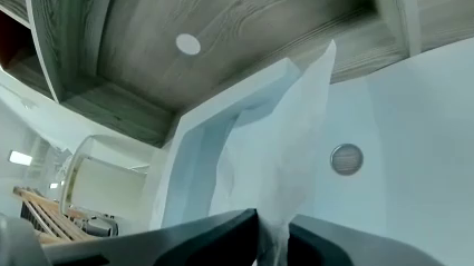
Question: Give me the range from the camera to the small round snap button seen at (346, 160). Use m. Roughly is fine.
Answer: Depth: 0.14m.

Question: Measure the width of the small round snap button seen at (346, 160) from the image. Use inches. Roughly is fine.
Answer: Roughly 1in.

